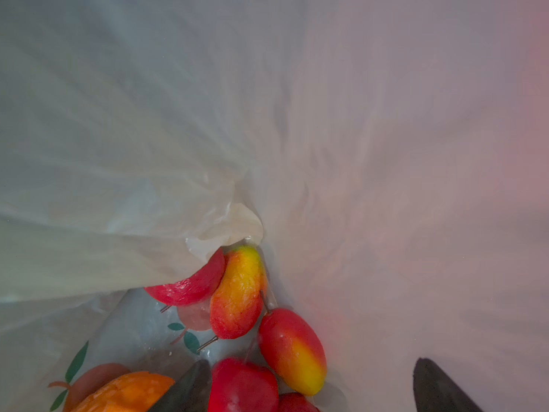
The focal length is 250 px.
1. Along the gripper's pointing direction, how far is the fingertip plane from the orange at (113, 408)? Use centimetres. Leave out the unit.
2.9
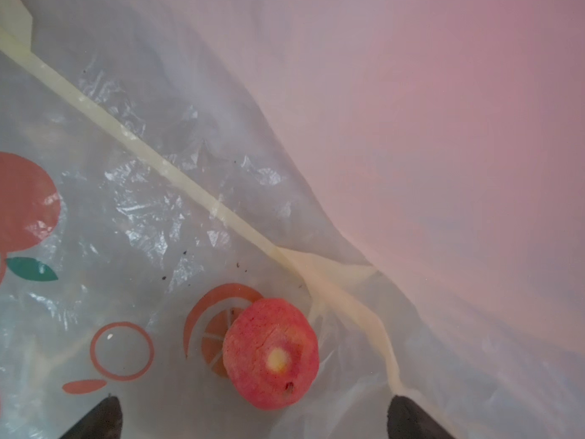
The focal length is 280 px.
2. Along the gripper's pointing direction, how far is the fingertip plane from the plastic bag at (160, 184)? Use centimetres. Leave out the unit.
13.2
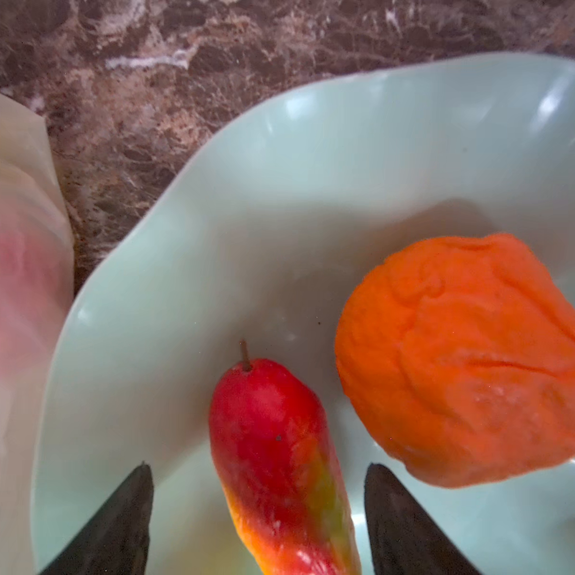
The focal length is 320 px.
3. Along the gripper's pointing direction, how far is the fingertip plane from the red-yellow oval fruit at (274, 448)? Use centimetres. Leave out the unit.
0.6
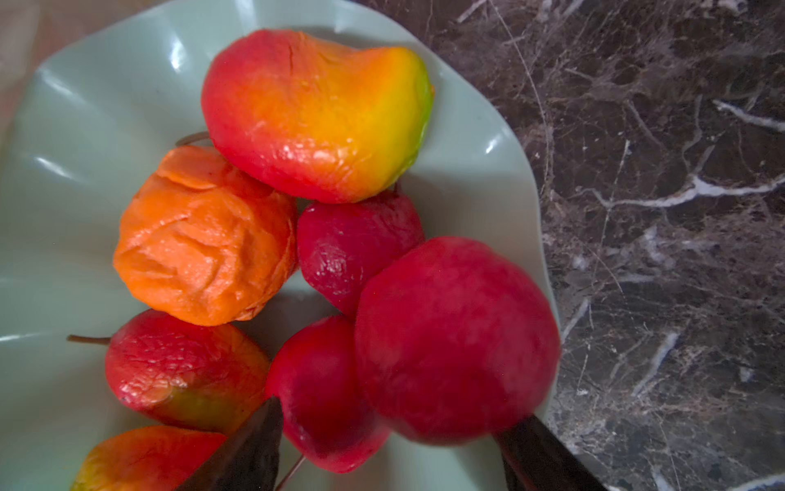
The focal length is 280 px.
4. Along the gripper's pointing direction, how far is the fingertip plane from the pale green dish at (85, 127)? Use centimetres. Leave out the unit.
6.0
